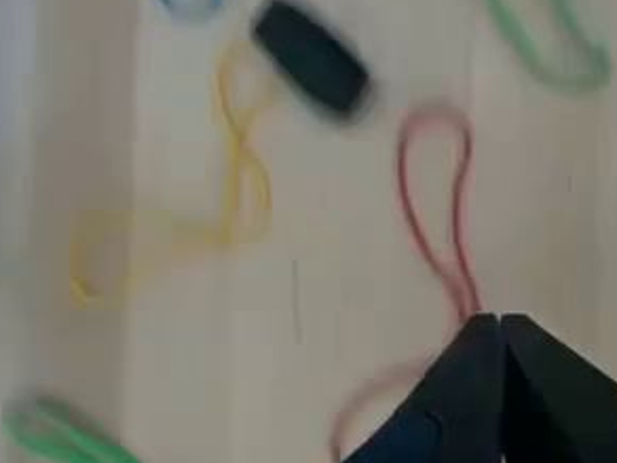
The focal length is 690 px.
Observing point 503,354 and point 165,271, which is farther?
point 165,271

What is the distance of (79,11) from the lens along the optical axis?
0.305 metres

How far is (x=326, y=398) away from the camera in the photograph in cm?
26.7

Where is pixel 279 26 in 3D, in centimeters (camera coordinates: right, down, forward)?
(-1.0, -7.6, 25.7)

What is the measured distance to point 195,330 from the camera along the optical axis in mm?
286

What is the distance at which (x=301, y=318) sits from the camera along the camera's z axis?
0.271 metres

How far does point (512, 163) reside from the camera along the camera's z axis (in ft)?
0.801

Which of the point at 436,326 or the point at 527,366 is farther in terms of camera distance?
the point at 436,326

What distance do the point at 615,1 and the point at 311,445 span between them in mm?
202

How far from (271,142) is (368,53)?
2.03 inches

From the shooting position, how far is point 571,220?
0.776ft

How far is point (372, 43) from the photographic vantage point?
262 millimetres

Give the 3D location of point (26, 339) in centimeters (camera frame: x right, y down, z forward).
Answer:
(-11.8, 4.6, 31.2)

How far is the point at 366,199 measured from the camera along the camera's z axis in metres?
0.262

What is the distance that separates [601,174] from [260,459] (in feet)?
0.559

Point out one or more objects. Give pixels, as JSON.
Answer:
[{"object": "red band", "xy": [446, 218]}]

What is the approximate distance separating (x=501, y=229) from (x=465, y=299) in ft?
0.095

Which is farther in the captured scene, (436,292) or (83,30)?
(83,30)
